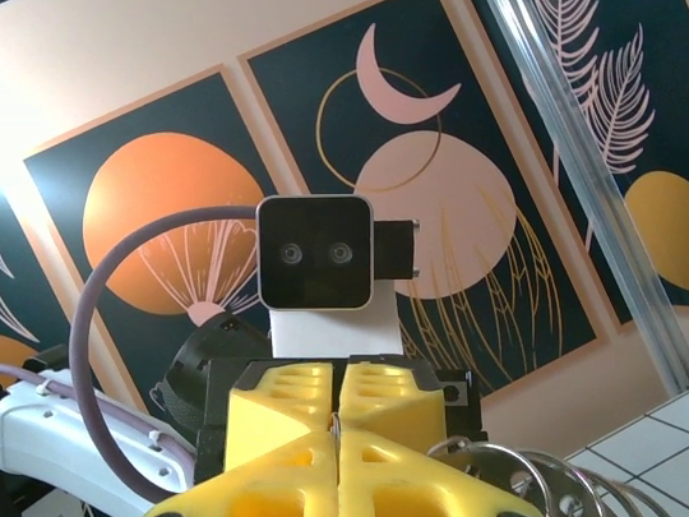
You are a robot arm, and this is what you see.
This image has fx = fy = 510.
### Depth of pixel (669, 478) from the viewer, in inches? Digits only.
23.2

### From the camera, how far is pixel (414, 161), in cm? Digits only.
76.8

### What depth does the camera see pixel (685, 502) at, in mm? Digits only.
546

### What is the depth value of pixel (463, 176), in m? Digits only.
0.777

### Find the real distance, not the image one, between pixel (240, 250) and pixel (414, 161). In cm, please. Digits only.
29.2

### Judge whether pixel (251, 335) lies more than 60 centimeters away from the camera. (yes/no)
No.

